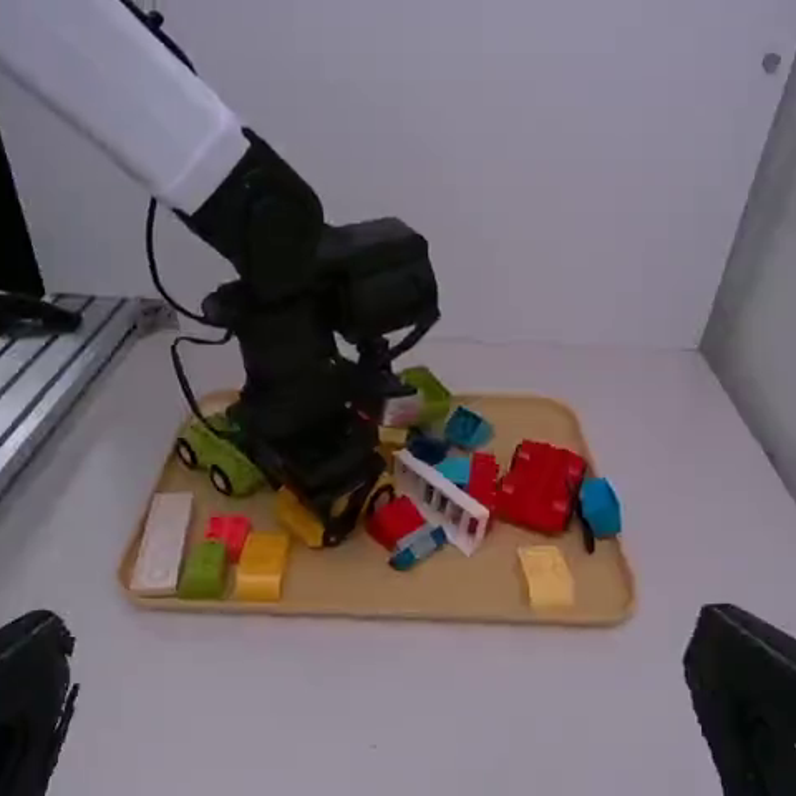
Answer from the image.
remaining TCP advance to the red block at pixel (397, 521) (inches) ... 13.4
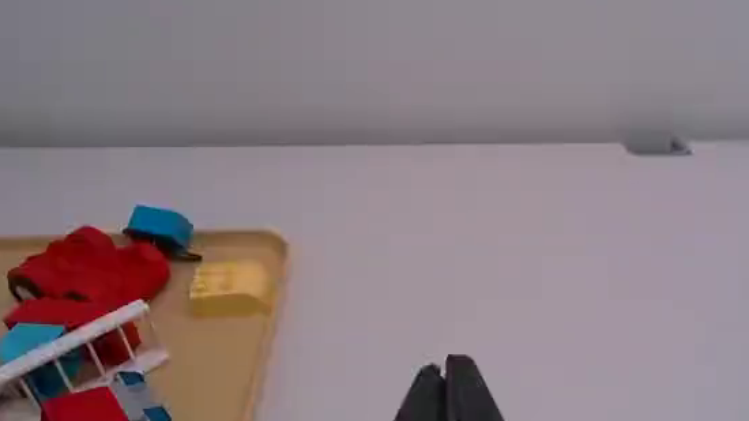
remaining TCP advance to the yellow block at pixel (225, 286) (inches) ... 8.7
